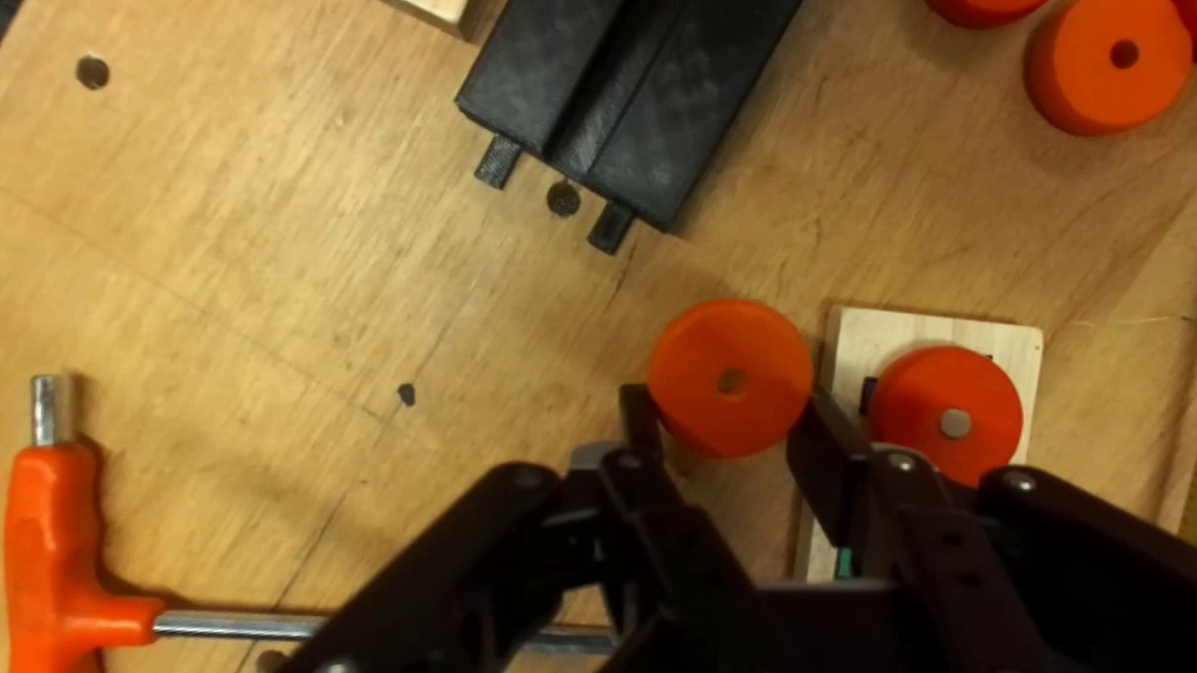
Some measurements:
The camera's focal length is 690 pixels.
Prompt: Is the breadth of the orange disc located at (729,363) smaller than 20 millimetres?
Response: No

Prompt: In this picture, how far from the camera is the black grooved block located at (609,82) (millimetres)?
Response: ~175 millimetres

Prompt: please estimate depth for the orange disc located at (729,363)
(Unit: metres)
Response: ~0.159 metres

